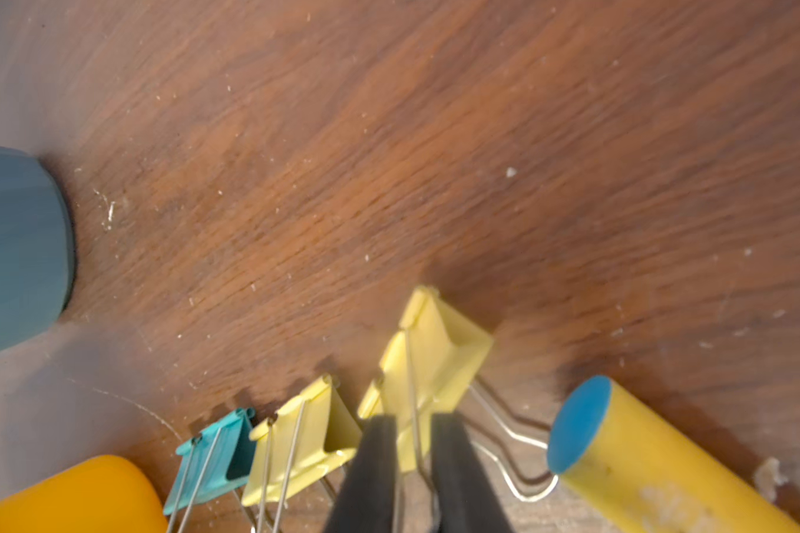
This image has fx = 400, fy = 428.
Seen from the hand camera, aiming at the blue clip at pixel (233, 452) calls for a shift down.
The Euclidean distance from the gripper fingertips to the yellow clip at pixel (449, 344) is one inch.
